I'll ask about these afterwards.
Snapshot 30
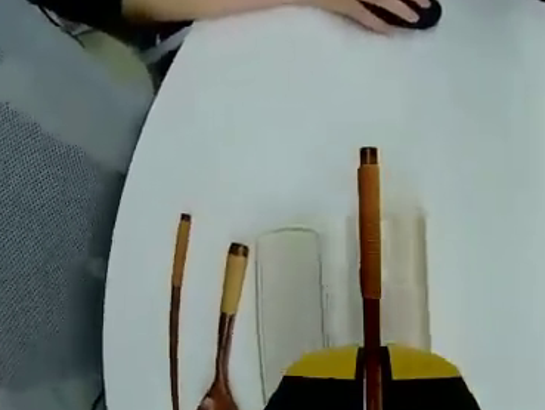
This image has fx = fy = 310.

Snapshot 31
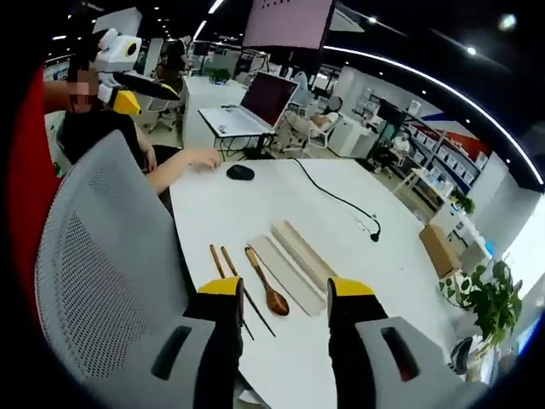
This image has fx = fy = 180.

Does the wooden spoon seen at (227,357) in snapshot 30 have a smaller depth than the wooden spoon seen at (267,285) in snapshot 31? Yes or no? Yes.
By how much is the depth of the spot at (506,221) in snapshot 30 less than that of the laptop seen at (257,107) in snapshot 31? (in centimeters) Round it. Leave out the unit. 61
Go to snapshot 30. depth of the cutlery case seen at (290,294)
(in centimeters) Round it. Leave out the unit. 23
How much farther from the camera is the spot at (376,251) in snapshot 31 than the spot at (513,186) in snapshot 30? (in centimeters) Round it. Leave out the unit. 35
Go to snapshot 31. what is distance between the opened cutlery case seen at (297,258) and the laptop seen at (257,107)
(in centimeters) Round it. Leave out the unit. 73
